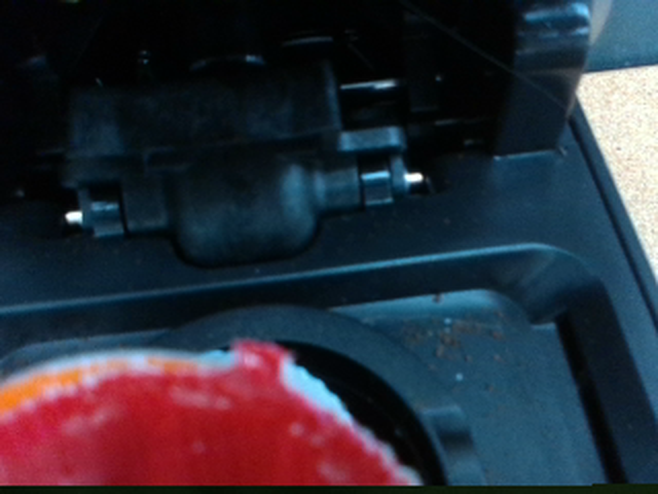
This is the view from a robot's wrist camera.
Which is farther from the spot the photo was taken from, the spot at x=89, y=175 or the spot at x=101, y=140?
spot at x=89, y=175

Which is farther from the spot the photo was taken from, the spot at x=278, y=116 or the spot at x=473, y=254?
spot at x=473, y=254

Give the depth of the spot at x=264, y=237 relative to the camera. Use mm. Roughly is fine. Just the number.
96

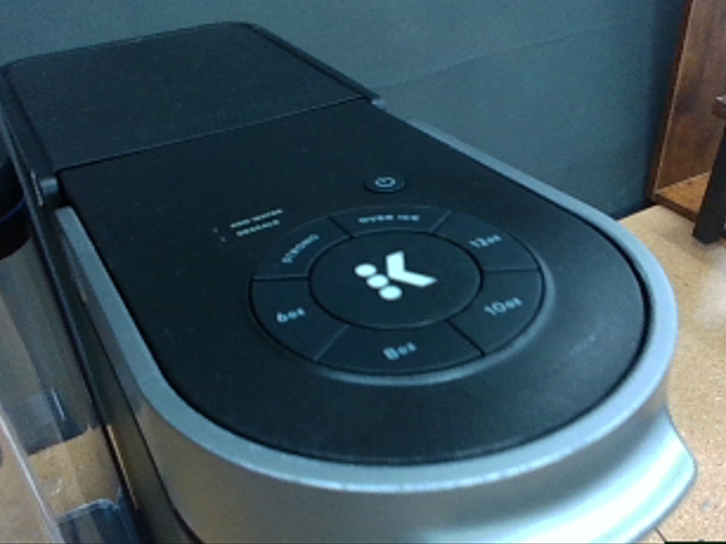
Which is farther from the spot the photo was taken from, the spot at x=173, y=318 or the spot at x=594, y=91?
spot at x=594, y=91

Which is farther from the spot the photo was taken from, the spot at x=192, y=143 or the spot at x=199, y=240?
spot at x=192, y=143

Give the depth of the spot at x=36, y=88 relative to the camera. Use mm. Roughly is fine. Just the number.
284

